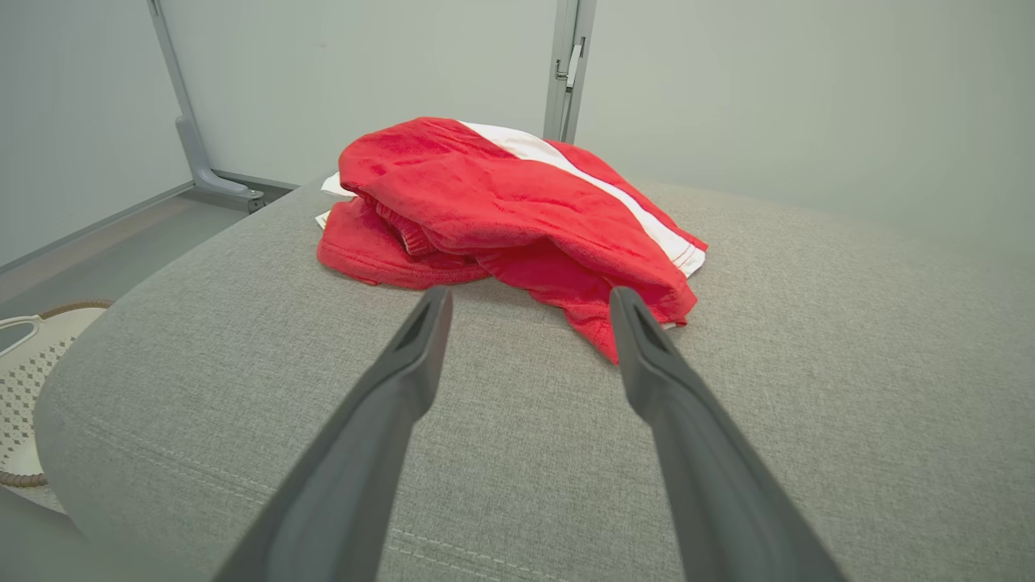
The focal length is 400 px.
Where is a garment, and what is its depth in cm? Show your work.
Pixel: (487, 203)
Endpoints: (339, 172), (686, 283)
Apparent size = √((686 − 339)² + (283 − 172)²) = 364 px
Real size ≈ 23.4 cm
Depth = focal length × real size ÷ apparent size = 400 × 23.4 ÷ 364 = 25.7 cm
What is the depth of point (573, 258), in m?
0.255
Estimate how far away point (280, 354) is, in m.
0.236
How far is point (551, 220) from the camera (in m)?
0.257
